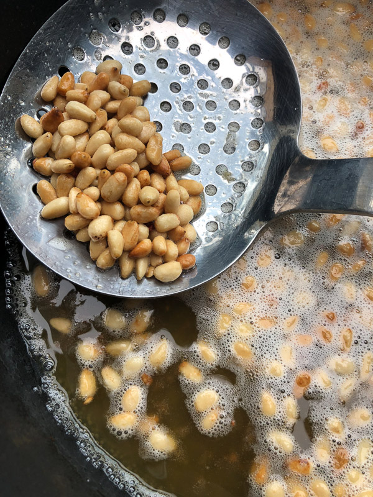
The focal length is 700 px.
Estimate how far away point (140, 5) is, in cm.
30.7
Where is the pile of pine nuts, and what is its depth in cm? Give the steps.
Location: (114, 174)
Endpoints: (56, 76), (171, 281)
Apparent size = √((171 − 56)² + (281 − 76)²) = 235 px
Actual size ≈ 9.5 cm
Depth = focal length × actual size / apparent size = 700 × 9.5 / 235 = 28.3 cm
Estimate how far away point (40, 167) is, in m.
0.284
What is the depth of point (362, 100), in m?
0.346
